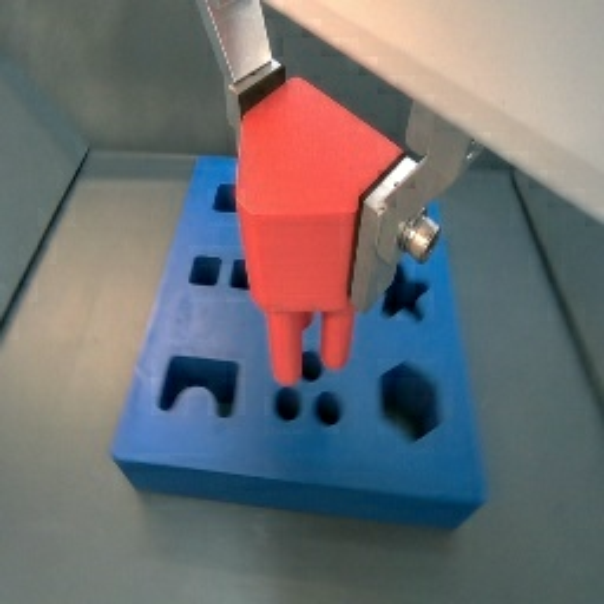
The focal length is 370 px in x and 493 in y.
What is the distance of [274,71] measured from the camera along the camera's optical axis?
0.442 ft

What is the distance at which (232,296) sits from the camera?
0.927 ft

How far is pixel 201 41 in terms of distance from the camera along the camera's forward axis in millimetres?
384

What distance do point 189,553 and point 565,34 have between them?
10.63 inches

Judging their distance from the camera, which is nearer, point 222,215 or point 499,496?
point 499,496

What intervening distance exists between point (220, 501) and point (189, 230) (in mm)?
166

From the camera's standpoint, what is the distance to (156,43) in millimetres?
387

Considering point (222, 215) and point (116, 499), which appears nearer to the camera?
point (116, 499)

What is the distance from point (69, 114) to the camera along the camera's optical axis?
0.426 meters

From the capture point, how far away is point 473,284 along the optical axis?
0.358m

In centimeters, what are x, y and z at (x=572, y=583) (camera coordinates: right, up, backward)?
(18.1, -13.9, -24.0)

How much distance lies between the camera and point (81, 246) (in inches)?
14.67

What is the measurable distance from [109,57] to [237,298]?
0.276m

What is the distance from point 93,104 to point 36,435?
28.6 centimetres

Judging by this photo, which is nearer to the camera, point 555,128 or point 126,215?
point 555,128

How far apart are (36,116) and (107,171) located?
0.267ft

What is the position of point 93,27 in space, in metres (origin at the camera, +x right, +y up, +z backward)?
(-0.211, 0.216, -0.381)

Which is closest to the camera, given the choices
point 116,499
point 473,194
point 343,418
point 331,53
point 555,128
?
point 555,128

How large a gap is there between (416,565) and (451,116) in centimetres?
23.9

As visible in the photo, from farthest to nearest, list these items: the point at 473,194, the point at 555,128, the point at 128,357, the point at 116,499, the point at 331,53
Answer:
the point at 473,194, the point at 331,53, the point at 128,357, the point at 116,499, the point at 555,128

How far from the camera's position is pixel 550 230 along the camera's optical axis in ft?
1.228

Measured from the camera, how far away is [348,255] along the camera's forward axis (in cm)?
11.8

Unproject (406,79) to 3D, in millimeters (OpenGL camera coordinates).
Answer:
(24, 35, -77)
